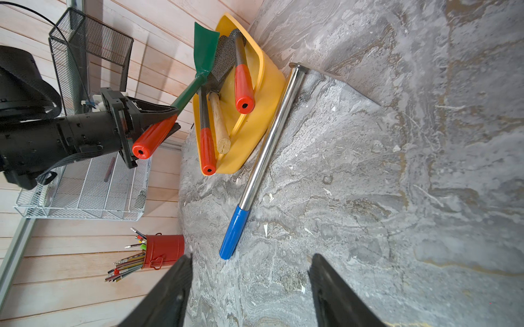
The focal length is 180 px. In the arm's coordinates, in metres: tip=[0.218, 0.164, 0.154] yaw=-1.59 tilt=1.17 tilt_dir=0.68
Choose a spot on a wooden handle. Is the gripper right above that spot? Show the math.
Wooden handle: pixel (220, 124)
Spot straight below the gripper: (384, 249)
Offset right in the picture ≈ -0.193 m
Offset up in the picture ≈ 0.183 m
Picture right, in the arm's axes = (cos(yaw), sin(yaw)) = (cos(-1.59), sin(-1.59)) = (-0.019, -1.000)
Picture up, in the arm's axes = (-sin(yaw), cos(yaw)) = (1.000, -0.019)
Move = offset right × picture right + offset up × picture up = -0.193 × (-0.019, -1.000) + 0.183 × (1.000, -0.019) = (0.187, 0.190) m
Goal = tip + move = (0.218, 0.164) + (0.187, 0.190) = (0.405, 0.354) m
Distance to move = √(0.187² + 0.190²) = 0.267 m
Lined up (within 0.02 m)? 0.267 ≥ 0.02, so no
